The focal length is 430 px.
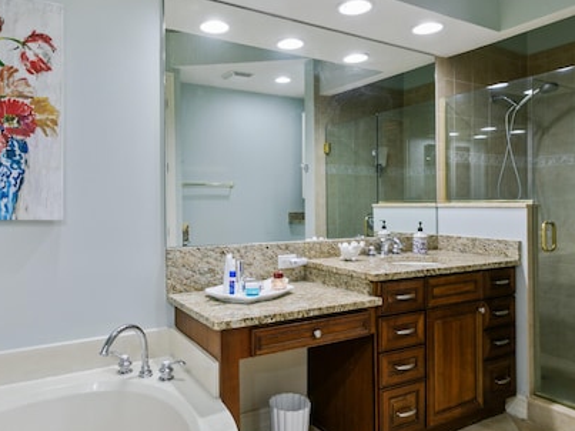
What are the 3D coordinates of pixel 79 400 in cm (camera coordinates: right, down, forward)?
(-81, 72, 163)

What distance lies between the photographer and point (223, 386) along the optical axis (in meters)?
1.64

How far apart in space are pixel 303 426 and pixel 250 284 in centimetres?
76

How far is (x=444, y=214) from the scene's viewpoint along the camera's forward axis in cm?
313

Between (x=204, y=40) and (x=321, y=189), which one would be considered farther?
(x=321, y=189)

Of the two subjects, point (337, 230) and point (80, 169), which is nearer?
point (80, 169)

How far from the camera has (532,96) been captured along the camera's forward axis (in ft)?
9.42

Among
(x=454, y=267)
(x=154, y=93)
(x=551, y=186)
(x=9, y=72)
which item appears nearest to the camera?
(x=9, y=72)

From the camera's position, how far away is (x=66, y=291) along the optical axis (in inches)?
70.3

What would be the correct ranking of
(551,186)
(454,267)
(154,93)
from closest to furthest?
(154,93) < (454,267) < (551,186)

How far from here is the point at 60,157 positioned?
174cm

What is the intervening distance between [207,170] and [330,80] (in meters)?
1.00

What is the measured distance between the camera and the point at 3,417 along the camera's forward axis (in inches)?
58.8

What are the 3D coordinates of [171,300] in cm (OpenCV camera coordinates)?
(-55, 40, 200)

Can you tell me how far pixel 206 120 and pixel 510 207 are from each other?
1920 mm

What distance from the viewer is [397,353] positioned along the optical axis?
216 centimetres

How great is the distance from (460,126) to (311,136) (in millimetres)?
1192

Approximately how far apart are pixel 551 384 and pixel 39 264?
2874mm

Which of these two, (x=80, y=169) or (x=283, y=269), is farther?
(x=283, y=269)

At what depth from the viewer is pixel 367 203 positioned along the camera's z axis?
9.49 ft

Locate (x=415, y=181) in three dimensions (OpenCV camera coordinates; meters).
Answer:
(0.90, -0.24, 3.12)

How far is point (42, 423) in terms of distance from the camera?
156 centimetres

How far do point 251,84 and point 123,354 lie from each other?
1546mm
